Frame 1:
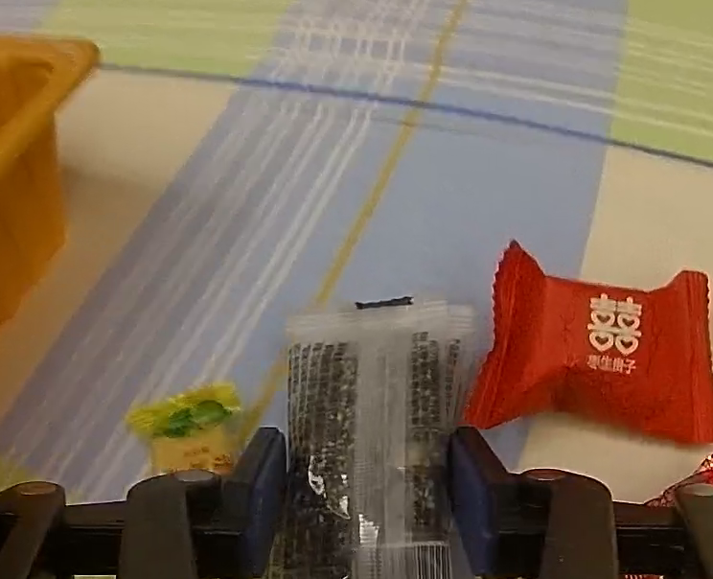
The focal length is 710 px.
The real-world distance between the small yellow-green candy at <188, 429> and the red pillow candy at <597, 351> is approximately 11 centimeters.
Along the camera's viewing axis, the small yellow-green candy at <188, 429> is 18 centimeters out.
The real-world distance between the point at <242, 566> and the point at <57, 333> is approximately 15 centimeters.
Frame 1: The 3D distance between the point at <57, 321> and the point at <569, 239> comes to 17 centimeters.
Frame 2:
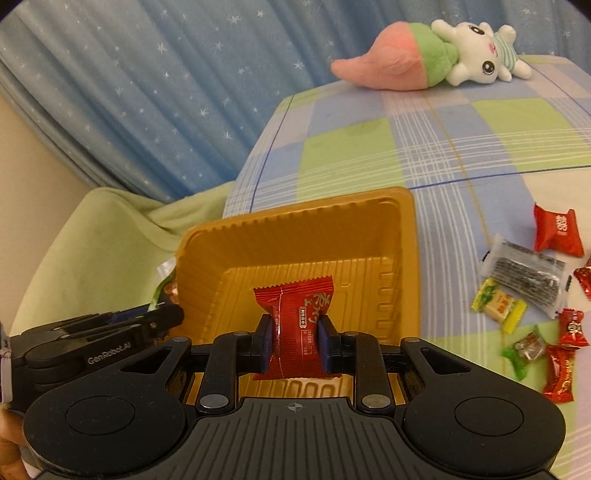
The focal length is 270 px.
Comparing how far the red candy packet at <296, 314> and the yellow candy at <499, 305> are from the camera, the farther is the yellow candy.
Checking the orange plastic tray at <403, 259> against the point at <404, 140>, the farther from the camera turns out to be the point at <404, 140>.
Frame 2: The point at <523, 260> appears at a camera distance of 17 centimeters.
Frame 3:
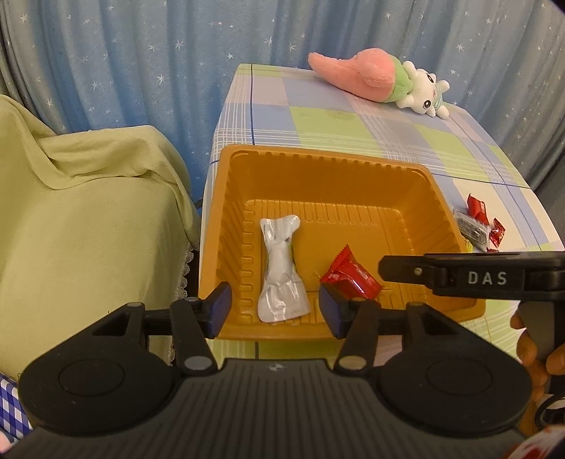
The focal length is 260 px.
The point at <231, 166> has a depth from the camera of 28 centimeters.
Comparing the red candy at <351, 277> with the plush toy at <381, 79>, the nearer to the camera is the red candy.
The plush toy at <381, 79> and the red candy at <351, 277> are 46 centimeters apart.
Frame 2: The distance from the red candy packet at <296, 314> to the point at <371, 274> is 14 centimeters.
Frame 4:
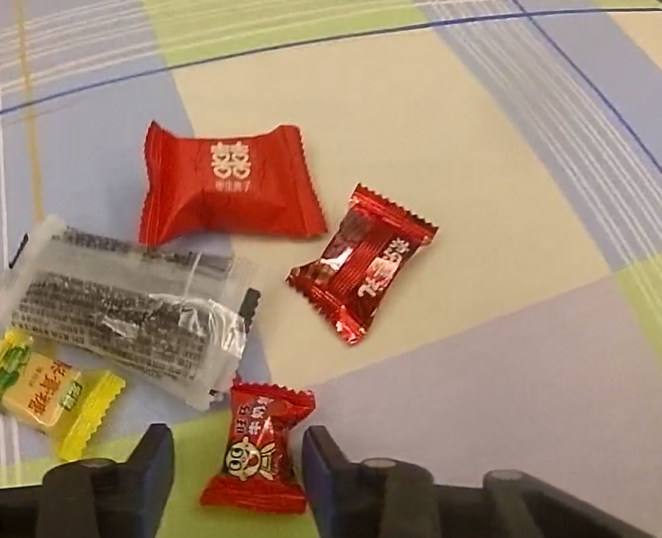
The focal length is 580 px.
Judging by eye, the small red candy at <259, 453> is 16 centimeters from the camera.
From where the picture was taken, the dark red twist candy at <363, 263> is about 20 centimeters away.
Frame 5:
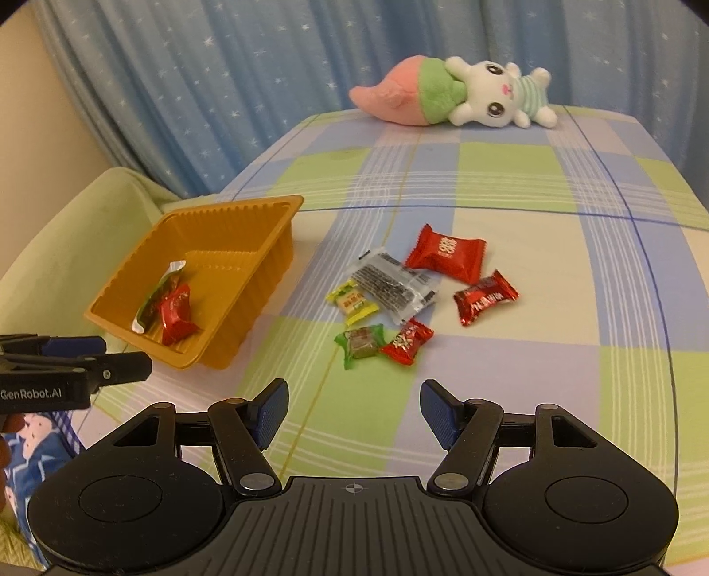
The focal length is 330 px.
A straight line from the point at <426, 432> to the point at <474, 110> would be 49 centimeters long.
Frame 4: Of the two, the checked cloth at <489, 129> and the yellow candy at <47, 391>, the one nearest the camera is the yellow candy.
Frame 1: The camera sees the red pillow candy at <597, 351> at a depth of 16 centimeters.
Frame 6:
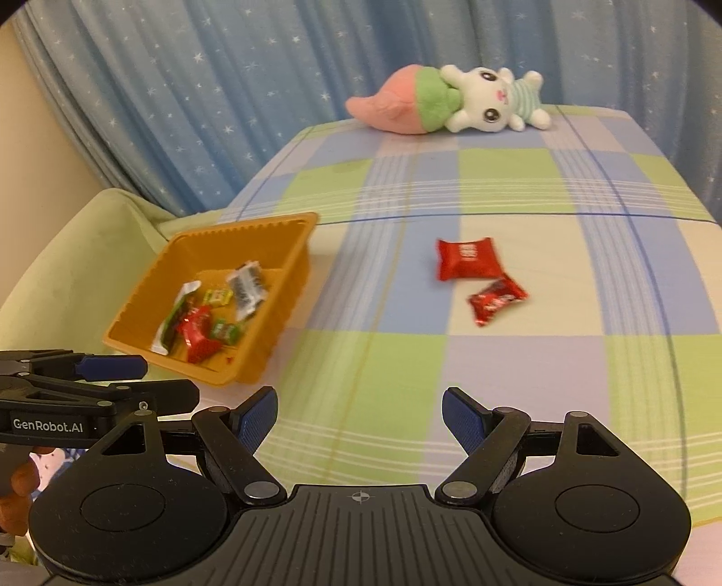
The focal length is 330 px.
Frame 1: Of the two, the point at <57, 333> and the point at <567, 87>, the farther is the point at <567, 87>.
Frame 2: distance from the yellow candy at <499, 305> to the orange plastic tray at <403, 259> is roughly 10 centimeters
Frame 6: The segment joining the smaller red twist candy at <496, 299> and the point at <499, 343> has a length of 4 centimeters.
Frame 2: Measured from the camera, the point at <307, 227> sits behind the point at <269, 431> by 22 centimeters.
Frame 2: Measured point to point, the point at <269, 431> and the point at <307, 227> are 23 centimeters apart.
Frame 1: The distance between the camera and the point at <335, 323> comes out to 16 centimeters.
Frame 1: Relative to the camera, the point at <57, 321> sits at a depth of 22 centimeters.
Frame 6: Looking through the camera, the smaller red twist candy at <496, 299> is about 28 centimeters away.
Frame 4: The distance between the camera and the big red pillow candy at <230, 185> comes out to 20 centimeters.
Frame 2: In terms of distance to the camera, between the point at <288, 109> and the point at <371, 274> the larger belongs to the point at <288, 109>.
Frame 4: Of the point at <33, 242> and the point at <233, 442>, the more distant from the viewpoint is the point at <33, 242>.
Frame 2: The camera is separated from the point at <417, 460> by 4 centimeters.
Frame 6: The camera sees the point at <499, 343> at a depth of 27 centimeters.
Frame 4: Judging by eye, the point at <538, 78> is 29 centimeters from the camera.
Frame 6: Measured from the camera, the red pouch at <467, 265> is 31 centimeters away.
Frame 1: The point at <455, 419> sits 14 centimeters from the camera.
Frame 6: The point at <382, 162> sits 52 centimeters from the camera.
